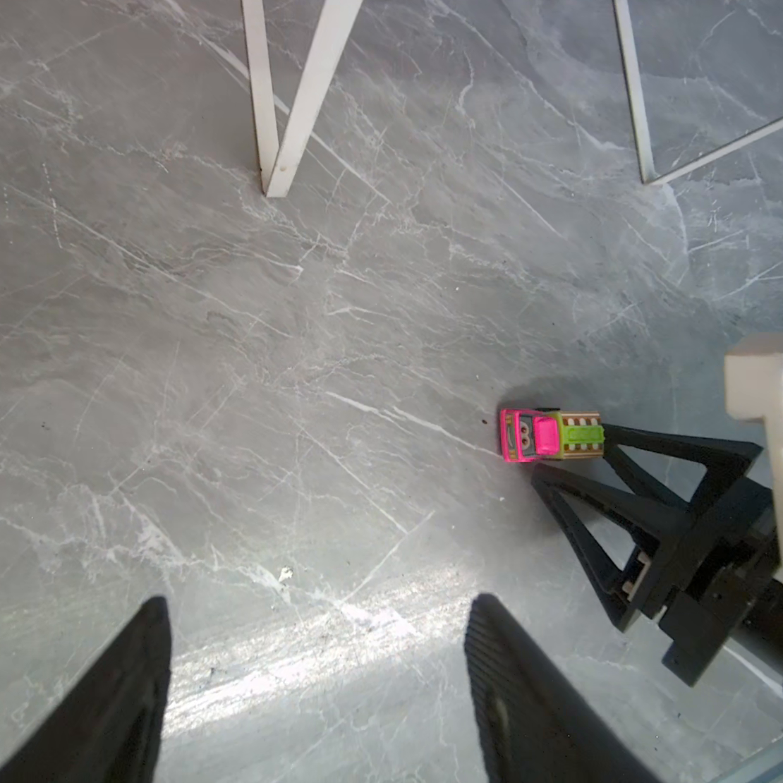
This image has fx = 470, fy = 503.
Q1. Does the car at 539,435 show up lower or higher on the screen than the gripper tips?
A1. Higher.

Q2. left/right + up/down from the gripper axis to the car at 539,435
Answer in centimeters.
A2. Right 12.5cm; down 7.1cm.

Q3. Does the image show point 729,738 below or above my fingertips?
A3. Below.

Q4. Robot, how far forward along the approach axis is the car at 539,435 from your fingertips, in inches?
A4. 6.1in.

